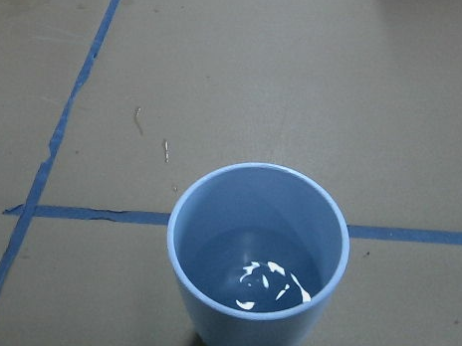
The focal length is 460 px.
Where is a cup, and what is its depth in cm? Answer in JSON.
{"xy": [281, 217], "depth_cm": 24.4}
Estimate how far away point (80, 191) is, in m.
0.348
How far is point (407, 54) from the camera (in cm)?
43.3
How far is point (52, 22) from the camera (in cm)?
48.1
